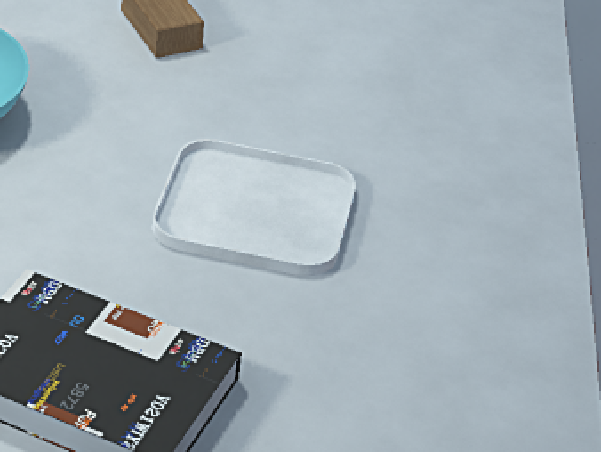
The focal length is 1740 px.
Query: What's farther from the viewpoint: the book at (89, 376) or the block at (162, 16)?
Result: the block
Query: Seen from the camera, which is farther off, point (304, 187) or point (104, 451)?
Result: point (304, 187)
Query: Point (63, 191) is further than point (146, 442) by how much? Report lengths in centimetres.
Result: 23 cm
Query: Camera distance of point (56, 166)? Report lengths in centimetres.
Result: 142 cm
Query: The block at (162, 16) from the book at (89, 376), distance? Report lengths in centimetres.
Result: 45 cm
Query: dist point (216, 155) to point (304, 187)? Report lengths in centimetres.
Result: 8 cm
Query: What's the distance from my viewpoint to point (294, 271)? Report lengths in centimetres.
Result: 135 cm
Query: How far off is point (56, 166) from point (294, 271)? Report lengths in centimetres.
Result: 23 cm
